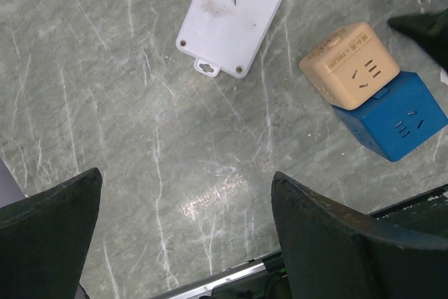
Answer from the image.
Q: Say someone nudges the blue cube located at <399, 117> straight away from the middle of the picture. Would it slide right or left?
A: Right
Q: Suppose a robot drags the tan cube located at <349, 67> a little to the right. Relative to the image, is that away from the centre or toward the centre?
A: Away from the centre
